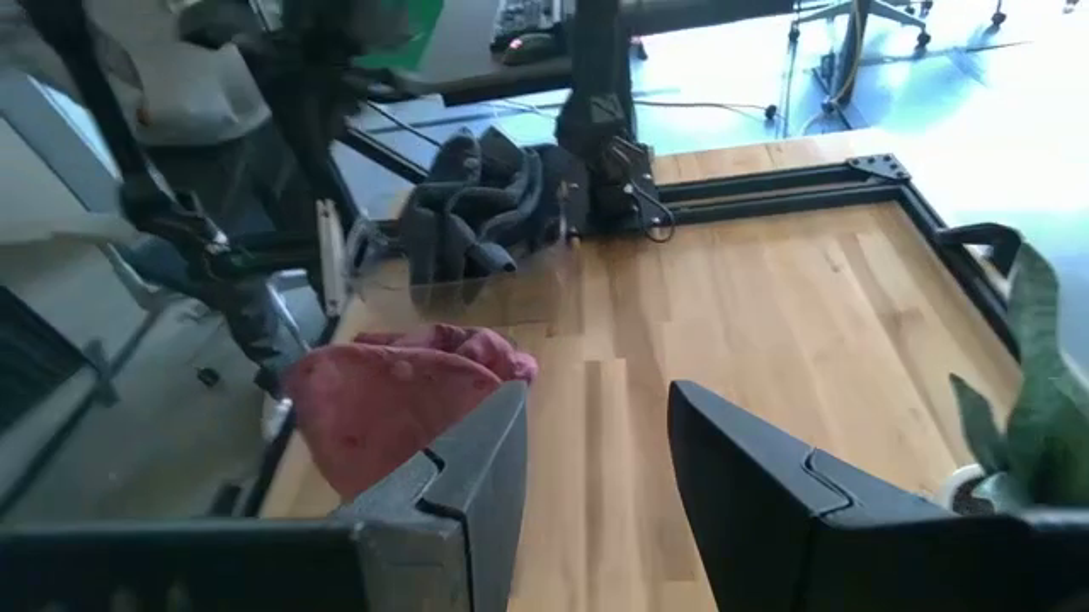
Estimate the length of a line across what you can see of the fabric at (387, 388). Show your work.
Real size ≈ 15.7 cm
Opposite edges: (307, 441), (479, 328)
Size in pixels = √((479 - 307)² + (441 - 328)²) = 206 px
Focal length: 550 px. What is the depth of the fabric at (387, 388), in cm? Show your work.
Distance = focal length · real size / size in pixels = 550 · 15.7 / 206 = 41.9 cm
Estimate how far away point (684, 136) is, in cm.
263.8
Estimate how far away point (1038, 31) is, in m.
2.774
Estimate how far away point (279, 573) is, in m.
0.035
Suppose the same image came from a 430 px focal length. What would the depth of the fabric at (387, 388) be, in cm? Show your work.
Distance = focal length · real size / size in pixels = 430 · 15.7 / 206 = 32.8 cm
